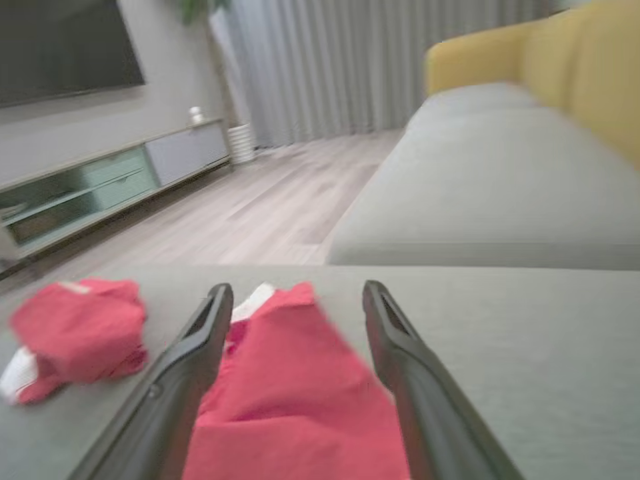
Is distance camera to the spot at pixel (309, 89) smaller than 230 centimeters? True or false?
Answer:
false
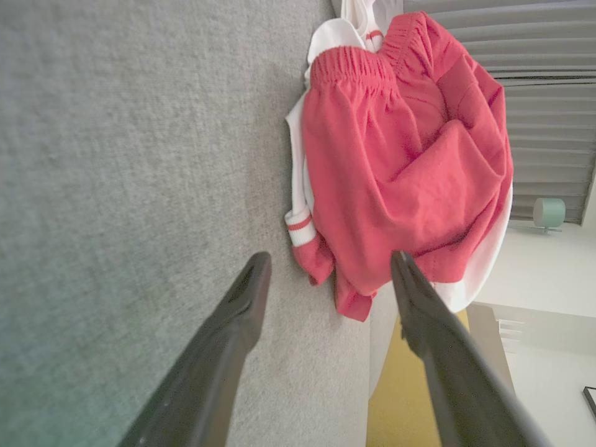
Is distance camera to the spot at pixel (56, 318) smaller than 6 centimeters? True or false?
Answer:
false
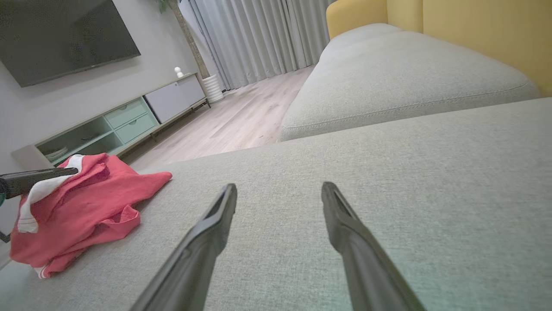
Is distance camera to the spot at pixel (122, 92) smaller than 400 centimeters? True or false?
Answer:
true
